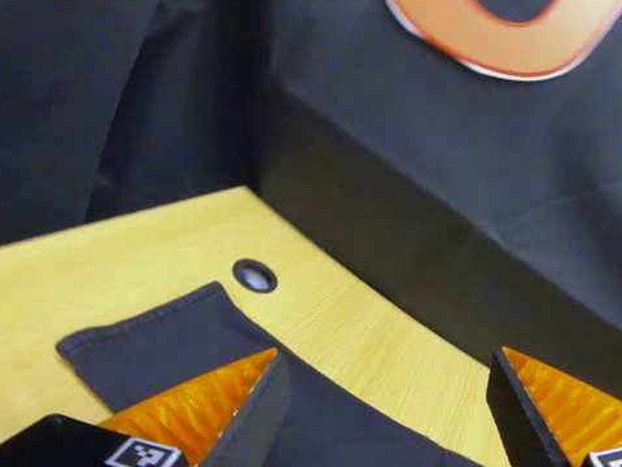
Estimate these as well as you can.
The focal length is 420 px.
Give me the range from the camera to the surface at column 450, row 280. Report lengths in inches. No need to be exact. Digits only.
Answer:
18
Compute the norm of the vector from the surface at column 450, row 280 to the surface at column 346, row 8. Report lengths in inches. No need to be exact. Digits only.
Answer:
15
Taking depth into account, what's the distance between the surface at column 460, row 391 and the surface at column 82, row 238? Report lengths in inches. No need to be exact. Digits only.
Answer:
17
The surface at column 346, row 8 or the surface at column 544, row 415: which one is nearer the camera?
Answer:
surface at column 544, row 415
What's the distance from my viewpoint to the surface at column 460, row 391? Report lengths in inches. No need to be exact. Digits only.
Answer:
17
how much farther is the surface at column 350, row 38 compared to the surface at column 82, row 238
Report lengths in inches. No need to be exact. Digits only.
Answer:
3
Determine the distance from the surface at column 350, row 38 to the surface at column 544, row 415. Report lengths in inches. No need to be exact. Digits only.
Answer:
18
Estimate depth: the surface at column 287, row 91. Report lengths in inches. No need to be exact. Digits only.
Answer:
19
